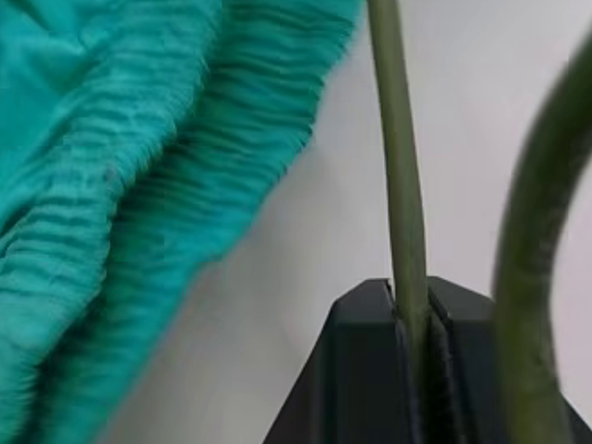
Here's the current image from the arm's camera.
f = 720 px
Question: depth from camera for the surface at <450, 349>
(A) 318 millimetres (B) 148 millimetres (C) 32 millimetres (D) 69 millimetres
Answer: D

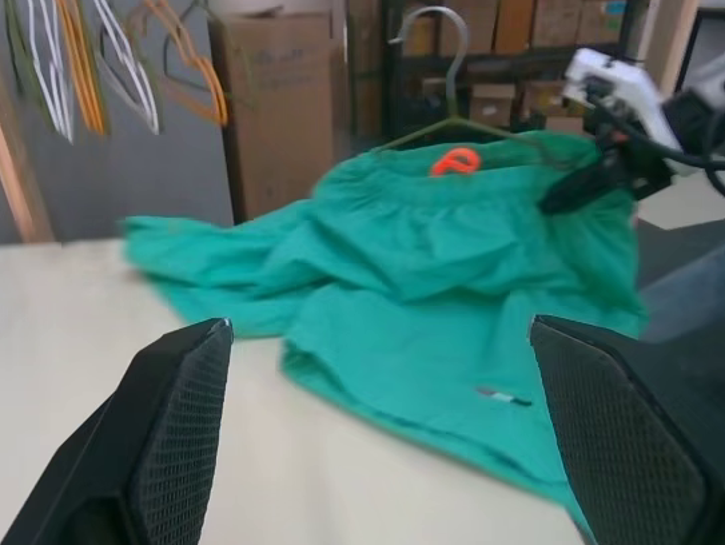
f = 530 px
Question: depth from camera for the orange drawstring at pixel <453, 163>
(A) 459 millimetres (B) 1848 millimetres (C) 730 millimetres (D) 1162 millimetres
Answer: A

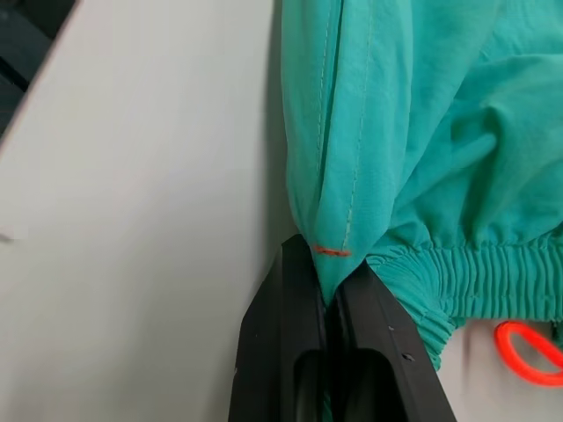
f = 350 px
Question: depth from camera for the elastic waistband at pixel <478, 282>
(A) 168 millimetres (B) 103 millimetres
Answer: B

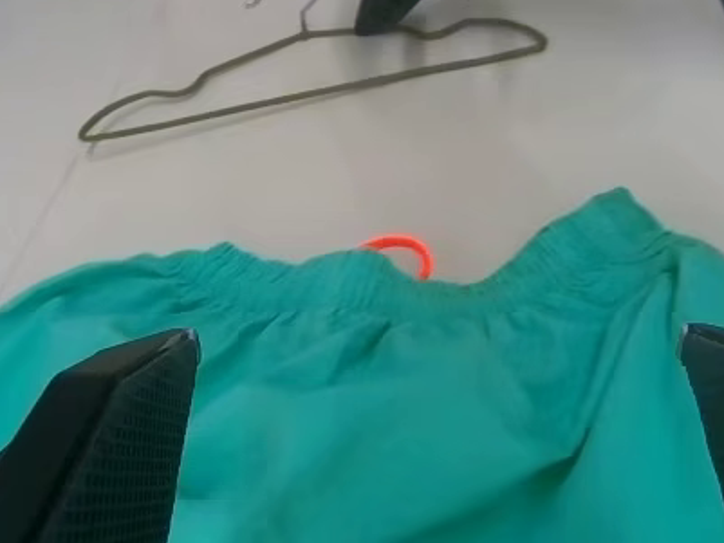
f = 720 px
Question: depth from camera for the surface at <284, 121>
(A) 707 millimetres (B) 1232 millimetres (C) 405 millimetres (D) 233 millimetres
Answer: C

